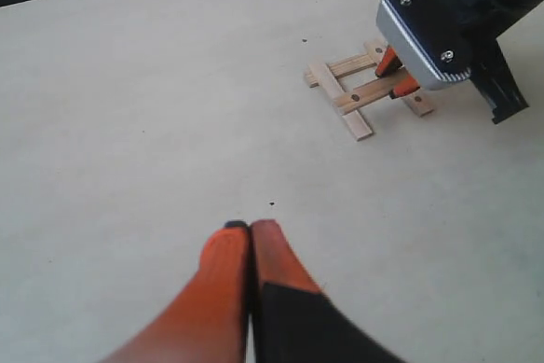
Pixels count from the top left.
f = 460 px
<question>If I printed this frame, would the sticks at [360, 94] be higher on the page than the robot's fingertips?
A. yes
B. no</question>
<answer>A</answer>
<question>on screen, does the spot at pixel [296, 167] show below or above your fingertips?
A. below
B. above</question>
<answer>B</answer>
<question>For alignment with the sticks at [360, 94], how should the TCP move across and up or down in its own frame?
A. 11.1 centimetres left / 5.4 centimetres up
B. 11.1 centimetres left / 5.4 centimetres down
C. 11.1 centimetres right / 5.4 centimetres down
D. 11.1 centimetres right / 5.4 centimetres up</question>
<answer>C</answer>
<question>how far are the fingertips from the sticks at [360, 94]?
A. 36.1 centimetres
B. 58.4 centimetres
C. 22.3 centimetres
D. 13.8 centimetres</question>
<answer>A</answer>
